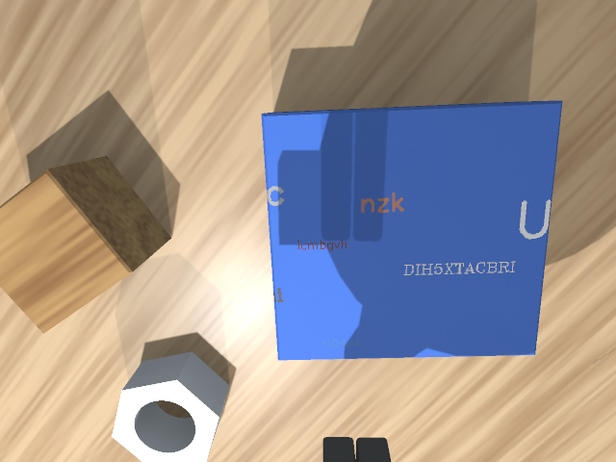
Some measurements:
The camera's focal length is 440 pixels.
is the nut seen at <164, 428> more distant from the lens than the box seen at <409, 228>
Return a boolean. True
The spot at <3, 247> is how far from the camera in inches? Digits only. 5.3
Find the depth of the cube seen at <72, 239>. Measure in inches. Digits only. 5.3
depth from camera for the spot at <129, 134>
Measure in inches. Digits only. 6.4
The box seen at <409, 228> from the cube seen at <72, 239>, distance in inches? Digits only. 4.0
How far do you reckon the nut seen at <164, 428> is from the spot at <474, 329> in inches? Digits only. 5.2
